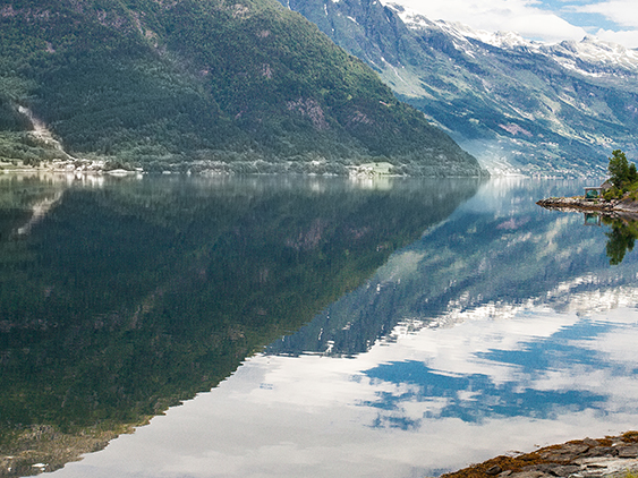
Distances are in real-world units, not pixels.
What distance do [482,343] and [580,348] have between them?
5.78m

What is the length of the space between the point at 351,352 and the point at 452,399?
1017 cm

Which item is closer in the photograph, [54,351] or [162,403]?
[162,403]

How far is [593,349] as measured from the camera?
1884 inches

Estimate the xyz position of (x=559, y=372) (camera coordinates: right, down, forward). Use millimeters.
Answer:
(12532, 6946, 42112)

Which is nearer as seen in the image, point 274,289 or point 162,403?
point 162,403

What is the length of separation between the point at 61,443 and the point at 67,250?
167 feet

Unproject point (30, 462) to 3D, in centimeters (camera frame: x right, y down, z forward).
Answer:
(-979, 759, 2764)

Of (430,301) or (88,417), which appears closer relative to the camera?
(88,417)

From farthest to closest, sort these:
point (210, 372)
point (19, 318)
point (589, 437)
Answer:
point (19, 318), point (210, 372), point (589, 437)

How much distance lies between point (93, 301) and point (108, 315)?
4409mm

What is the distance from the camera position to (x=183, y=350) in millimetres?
43900

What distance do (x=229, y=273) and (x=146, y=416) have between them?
1515 inches

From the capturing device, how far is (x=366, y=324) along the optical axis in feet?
177

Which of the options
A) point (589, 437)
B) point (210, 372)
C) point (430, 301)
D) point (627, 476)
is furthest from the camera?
point (430, 301)

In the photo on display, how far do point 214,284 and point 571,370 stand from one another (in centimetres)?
3161

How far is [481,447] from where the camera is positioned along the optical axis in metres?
30.2

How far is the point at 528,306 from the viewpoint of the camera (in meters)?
64.0

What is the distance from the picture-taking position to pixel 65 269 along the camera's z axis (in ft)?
221

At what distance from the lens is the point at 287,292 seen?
6432cm

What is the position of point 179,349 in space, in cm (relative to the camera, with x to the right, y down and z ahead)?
(-756, 600, 4406)

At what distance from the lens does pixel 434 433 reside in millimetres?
31630

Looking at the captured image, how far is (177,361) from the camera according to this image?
136 ft
